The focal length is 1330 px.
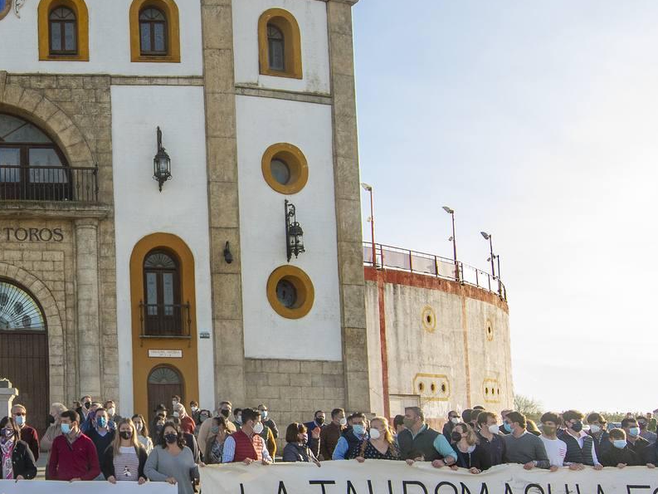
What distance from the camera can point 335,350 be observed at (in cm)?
2946

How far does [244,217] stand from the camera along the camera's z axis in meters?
29.1

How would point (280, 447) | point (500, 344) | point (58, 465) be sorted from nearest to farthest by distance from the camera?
1. point (58, 465)
2. point (280, 447)
3. point (500, 344)

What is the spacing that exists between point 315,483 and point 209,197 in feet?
51.4

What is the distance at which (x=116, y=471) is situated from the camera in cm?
1390

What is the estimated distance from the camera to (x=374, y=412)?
110 ft

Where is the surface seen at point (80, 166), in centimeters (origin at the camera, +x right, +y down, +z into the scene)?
(-533, -173, 2828)

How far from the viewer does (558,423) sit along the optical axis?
16.5m

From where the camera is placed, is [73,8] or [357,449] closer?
[357,449]

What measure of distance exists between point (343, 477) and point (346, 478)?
3 cm

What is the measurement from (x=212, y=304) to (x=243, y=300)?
0.73 meters

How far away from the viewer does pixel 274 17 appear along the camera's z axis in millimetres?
30520

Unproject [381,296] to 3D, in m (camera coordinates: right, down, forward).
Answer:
(1.38, 1.33, 36.12)

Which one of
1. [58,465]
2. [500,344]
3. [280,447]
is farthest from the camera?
[500,344]

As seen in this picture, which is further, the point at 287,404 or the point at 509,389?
the point at 509,389

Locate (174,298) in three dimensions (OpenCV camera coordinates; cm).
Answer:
(-332, 111, 2860)

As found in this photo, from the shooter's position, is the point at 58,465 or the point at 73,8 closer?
the point at 58,465

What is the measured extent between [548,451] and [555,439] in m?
0.21

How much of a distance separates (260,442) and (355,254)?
14.1 meters

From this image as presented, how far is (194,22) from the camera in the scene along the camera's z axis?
29.5 meters

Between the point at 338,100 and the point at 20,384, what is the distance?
960 cm

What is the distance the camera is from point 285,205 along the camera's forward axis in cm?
2953

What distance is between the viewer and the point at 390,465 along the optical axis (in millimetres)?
13959
